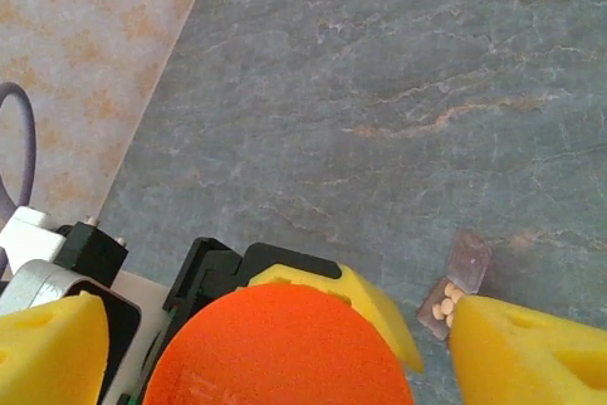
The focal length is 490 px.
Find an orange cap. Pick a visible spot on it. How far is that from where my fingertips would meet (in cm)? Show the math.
Where the fingertips would meet: at (279, 319), depth ≈ 9.3 cm
Orange cap: at (277, 361), depth ≈ 9.1 cm
Ahead = object depth - fingertip depth = 9.1 - 9.3 = -0.2 cm
Right of the fingertips ≈ -0.1 cm
Down from the fingertips ≈ 0.7 cm
Distance = √(ahead² + right² + down²) = √((-0.2)² + (-0.1)² + 0.7²) = 0.7 cm
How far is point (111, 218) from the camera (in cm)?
69.6
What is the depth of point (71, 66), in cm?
71.9
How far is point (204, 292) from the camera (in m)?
0.189
